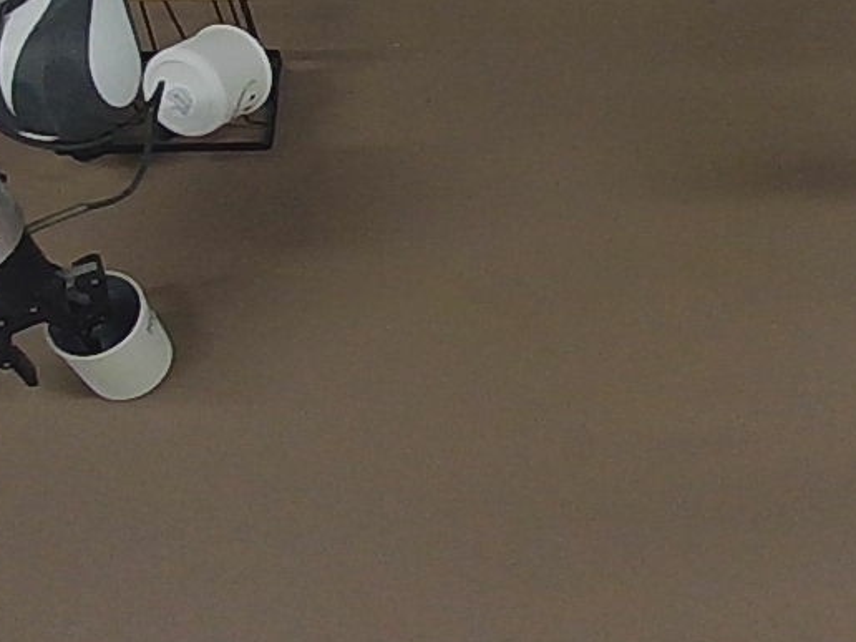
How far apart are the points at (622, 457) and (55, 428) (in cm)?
50.1
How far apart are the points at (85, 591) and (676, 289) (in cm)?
57.1
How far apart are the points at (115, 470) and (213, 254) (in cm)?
22.1
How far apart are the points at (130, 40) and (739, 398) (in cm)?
59.4
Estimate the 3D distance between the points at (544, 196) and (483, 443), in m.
0.270
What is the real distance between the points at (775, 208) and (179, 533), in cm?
63.5
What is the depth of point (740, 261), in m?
1.015
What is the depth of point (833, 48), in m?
1.185
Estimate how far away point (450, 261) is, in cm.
101.1
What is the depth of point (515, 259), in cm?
101.3
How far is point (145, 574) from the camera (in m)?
0.828
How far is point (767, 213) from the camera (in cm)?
104.9
